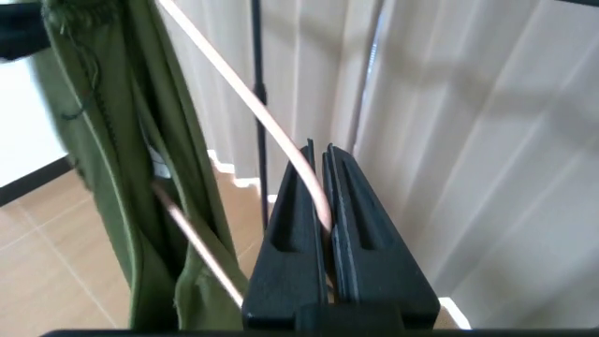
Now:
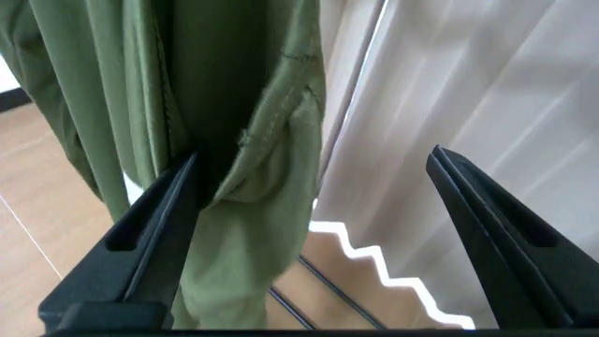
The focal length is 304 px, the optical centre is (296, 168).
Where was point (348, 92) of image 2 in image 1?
[352, 131]
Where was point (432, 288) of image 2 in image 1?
[463, 306]
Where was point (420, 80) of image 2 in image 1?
[413, 116]
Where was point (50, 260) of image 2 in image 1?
[104, 310]
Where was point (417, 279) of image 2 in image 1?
[448, 298]
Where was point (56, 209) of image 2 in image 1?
[105, 261]
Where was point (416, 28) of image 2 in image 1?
[401, 75]
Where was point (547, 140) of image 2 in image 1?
[540, 158]
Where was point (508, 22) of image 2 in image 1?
[479, 64]
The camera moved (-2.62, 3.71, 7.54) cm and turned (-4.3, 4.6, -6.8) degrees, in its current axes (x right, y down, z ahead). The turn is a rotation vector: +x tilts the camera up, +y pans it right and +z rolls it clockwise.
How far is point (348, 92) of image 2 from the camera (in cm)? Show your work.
Same point in image 1: (352, 131)
Lens distortion: small
With the camera's turn undone = (352, 131) rotated by (4.3, -4.6, 6.8) degrees = (333, 114)
Shift in y = 114 - 92 = 22 px
Pixels from centre = 114 - 168 = -54 px
Depth = (focal length * move down - pixels from centre * move ahead) / shift = (304 * 3.71 - (-54) * 7.54) / 22 = (1127.84 - (-407.16)) / 22 = 1535 / 22 = 69.8 cm
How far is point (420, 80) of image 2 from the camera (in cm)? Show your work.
Same point in image 1: (413, 116)
Lens distortion: small
With the camera's turn undone = (413, 116) rotated by (4.3, -4.6, 6.8) degrees = (394, 107)
Shift in y = 107 - 80 = 27 px
Pixels from centre = 107 - 168 = -61 px
Depth = (focal length * move down - pixels from centre * move ahead) / shift = (304 * 3.71 - (-61) * 7.54) / 27 = (1127.84 - (-459.94)) / 27 = 1587.78 / 27 = 58.8 cm
